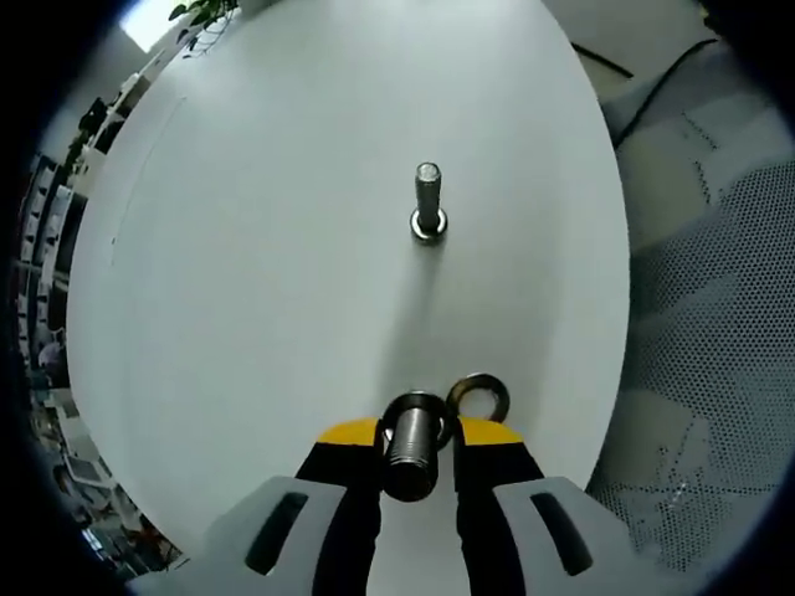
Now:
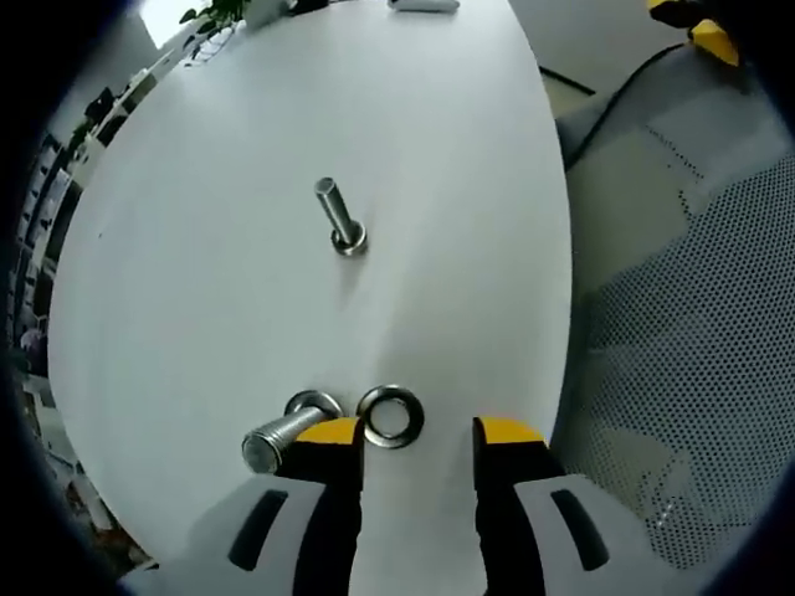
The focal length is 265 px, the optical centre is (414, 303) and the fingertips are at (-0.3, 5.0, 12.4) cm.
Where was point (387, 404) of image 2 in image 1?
[475, 391]
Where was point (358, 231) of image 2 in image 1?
[438, 217]
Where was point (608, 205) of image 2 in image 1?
[655, 188]
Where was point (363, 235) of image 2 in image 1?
[443, 220]
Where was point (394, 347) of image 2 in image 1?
[476, 336]
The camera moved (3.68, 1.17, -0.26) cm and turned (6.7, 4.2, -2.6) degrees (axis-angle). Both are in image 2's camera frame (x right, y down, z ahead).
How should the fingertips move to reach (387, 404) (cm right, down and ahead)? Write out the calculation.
In image 1: (475, 391)
Lens distortion: too large to triangulate
Depth by eye ≈ 14.0 cm
Right of the camera ≈ -1.5 cm
Down from the camera ≈ 5.6 cm
Offset = (right, down, depth) − fingertips = (-1.5, 5.6, 14.0) − (-0.3, 5.0, 12.4) = (-1.2, 0.6, 1.6) cm
Would closing now pinch that exact spot? no
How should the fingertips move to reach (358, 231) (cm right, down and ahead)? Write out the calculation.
In image 1: (438, 217)
Lens distortion: small
Corrected for the turn = (438, 217) rotated by (-6.7, -4.2, 2.6) degrees = (421, 251)
Disparity in x = 421 − 358 = 63 px
Pixels from centre = 421 − 414 = 7 px
Depth = (focal length × move right − pixels from centre × move ahead) / disparity = (265 × 3.68 − 7 × (-0.26)) / 63 = (975.2 − (-1.82)) / 63 = 977.02 / 63 = 15.5 cm
Right of the camera ≈ -3.4 cm
Down from the camera ≈ -4.4 cm
Offset = (right, down, depth) − fingertips = (-3.4, -4.4, 15.5) − (-0.3, 5.0, 12.4) = (-3.1, -9.4, 3.1) cm
Would closing now pinch that exact spot? no
